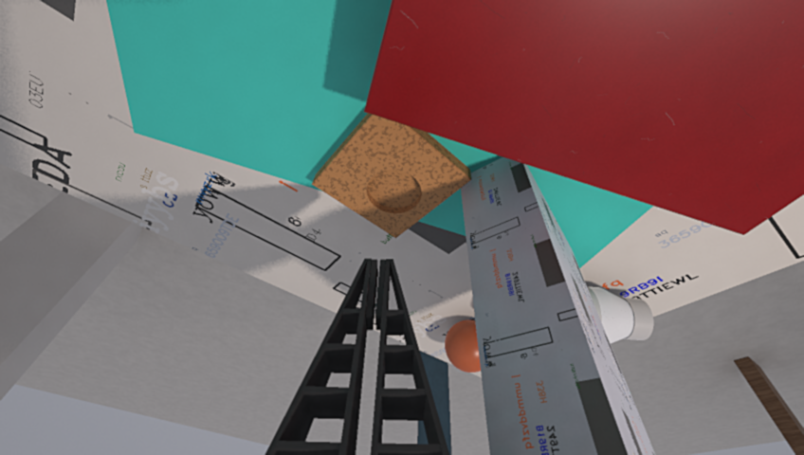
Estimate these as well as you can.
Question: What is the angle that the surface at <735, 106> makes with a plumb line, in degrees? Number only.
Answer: 90

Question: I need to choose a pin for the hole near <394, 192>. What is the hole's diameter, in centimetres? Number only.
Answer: 3.2

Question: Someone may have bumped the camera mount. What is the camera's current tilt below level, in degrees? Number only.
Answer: 46

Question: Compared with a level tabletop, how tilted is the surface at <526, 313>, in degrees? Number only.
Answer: 90

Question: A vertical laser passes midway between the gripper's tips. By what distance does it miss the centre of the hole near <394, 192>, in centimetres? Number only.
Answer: 1.3

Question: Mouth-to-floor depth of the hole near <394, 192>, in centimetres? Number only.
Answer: 0.5

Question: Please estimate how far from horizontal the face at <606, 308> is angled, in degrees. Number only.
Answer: 72

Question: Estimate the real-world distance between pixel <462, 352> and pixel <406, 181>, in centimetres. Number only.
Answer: 15.6

